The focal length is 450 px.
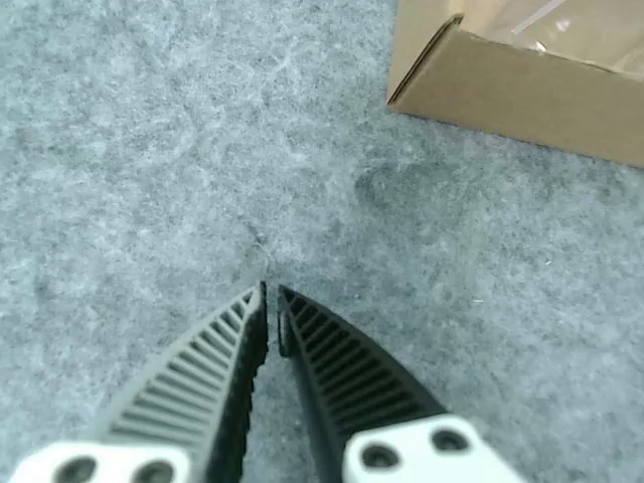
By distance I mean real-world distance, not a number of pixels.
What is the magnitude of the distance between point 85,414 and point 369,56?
14.9cm

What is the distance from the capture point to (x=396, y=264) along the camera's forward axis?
5.95 inches

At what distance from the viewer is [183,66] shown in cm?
15.5

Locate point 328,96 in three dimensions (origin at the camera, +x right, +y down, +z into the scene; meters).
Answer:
(0.003, -0.053, 0.160)

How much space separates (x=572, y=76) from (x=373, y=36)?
6.9cm

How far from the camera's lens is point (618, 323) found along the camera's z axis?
15.6cm

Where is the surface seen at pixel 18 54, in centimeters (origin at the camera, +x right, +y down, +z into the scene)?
(-9.9, -6.4, 14.9)

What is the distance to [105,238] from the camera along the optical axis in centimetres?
14.1

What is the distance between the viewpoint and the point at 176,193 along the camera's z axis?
0.146 meters

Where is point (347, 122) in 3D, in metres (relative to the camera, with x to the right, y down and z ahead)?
(0.010, -0.044, 0.159)

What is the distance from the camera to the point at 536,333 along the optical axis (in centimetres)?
15.2

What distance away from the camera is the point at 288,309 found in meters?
0.120

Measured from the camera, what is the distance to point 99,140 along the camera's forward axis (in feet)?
0.481

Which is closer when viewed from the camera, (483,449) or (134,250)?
(483,449)

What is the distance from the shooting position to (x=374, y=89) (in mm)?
162

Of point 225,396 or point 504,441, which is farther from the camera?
point 504,441

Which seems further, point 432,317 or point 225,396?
point 432,317

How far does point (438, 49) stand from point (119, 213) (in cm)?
10.7

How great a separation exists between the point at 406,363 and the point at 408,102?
0.286ft

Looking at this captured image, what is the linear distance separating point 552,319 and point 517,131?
0.217 feet

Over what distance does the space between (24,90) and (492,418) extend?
183 mm
